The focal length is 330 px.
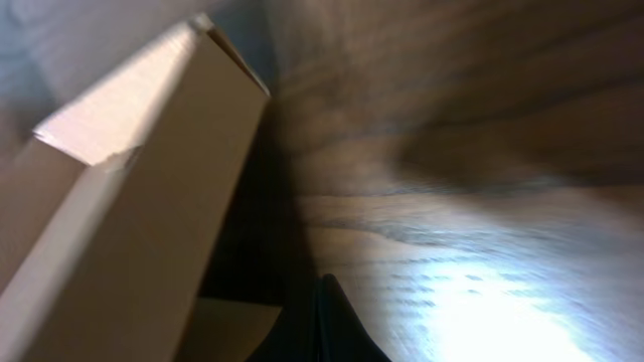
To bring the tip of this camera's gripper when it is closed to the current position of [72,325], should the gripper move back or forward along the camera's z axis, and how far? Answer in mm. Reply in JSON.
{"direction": "back", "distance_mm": 20}

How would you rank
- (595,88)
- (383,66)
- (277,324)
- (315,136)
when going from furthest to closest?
(315,136) → (383,66) → (595,88) → (277,324)

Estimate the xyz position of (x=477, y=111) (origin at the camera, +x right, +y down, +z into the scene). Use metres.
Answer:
(0.051, -0.022, 0.105)

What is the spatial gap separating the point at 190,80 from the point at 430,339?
13.1 cm

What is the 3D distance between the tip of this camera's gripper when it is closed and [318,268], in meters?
0.060

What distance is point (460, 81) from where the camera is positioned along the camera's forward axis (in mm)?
107

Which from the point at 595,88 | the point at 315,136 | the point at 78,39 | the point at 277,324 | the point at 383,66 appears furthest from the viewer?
the point at 78,39

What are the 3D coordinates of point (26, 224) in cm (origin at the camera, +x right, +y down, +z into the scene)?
(-19.8, 3.1, 21.8)

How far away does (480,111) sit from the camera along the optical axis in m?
0.105

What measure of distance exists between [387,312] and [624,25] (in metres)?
0.121

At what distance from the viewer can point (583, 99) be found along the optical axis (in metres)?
0.090

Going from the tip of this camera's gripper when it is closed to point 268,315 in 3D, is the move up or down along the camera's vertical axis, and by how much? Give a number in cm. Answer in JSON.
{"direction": "down", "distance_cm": 3.6}

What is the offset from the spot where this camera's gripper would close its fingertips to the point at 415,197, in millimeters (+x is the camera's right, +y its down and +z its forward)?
(36, -28, 27)

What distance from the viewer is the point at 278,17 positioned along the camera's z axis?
5.51 inches

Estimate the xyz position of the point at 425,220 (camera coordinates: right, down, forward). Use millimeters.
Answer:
(40, 15, 122)

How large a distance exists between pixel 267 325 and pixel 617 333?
0.433 feet

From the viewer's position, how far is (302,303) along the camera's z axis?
0.073m

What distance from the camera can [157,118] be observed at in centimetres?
9.6

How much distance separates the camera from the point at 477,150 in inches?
4.24

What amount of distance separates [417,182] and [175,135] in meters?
0.084

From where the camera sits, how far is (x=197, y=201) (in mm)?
106

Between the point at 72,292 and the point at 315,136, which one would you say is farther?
the point at 315,136

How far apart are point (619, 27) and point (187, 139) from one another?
0.124 meters

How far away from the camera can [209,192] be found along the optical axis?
0.110 meters

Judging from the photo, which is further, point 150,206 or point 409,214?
point 409,214

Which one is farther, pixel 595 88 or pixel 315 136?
pixel 315 136

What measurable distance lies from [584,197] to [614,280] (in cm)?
2.5
